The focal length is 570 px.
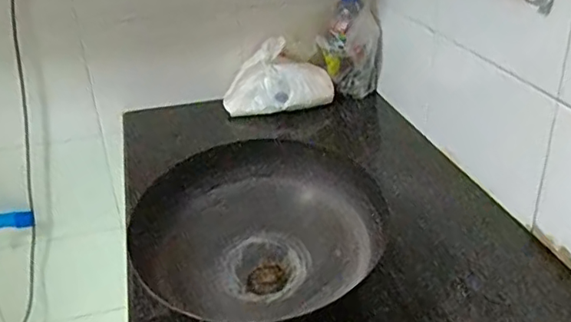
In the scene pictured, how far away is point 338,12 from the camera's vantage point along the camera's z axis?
1168 millimetres

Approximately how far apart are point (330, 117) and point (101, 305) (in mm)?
793

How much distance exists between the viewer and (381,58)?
120.1cm

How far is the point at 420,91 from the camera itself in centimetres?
116.8

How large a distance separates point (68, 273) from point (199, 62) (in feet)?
2.055

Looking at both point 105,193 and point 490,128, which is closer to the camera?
point 490,128

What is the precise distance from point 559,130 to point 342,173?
29.0 cm

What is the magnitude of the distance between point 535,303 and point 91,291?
1.134m

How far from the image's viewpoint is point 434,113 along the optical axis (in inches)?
46.21

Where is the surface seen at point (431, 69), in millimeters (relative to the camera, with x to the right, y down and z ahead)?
(290, -181, 1135)

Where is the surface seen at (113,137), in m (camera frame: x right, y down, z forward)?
(-0.387, -0.052, 1.293)

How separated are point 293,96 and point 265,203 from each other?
397mm

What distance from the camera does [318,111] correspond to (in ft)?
4.023

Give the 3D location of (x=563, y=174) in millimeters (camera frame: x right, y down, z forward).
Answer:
(366, 18, 754)

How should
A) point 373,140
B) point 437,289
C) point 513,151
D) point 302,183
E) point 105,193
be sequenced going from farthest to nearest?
point 105,193 → point 373,140 → point 513,151 → point 302,183 → point 437,289

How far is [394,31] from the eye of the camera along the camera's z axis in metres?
1.153

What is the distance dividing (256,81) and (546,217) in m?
0.604

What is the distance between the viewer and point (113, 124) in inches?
51.57

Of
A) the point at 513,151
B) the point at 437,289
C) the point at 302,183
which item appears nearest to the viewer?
the point at 437,289

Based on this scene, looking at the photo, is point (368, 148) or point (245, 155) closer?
point (245, 155)

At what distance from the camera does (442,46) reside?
43.32 inches

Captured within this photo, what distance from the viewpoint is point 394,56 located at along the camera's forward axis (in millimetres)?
1179

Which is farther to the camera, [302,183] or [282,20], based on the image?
[282,20]
